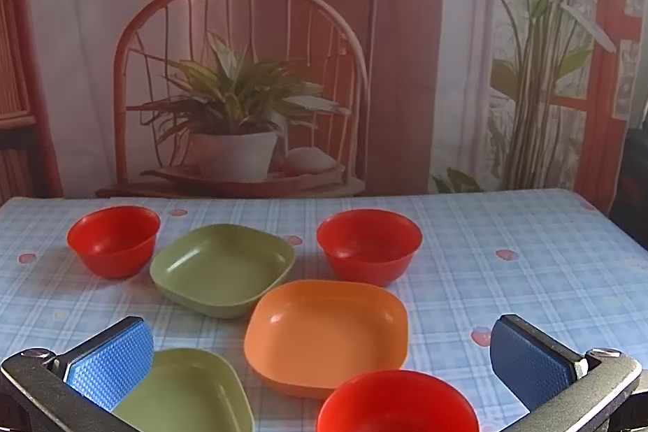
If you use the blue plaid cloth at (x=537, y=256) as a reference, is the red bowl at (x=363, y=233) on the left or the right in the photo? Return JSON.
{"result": "left"}

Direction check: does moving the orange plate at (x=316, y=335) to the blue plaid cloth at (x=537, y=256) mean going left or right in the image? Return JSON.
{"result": "right"}

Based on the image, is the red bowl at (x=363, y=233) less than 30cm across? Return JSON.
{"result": true}

